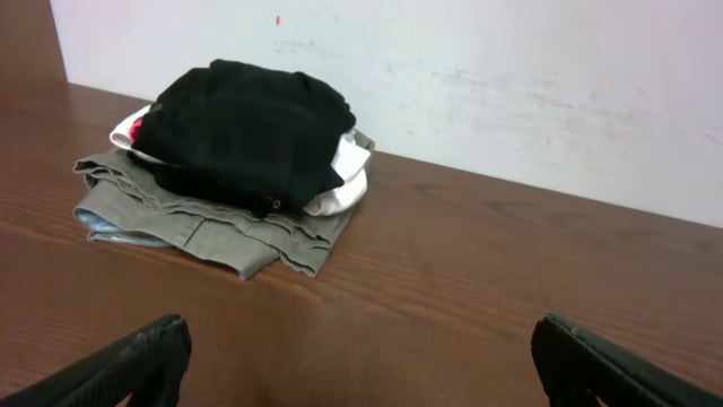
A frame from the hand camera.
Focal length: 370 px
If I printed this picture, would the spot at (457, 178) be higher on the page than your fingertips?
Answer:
yes
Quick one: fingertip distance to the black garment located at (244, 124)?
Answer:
0.250 m
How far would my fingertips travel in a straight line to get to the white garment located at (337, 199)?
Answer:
0.283 m
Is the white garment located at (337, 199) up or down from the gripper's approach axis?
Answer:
down
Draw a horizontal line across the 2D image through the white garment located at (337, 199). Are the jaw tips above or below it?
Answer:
below
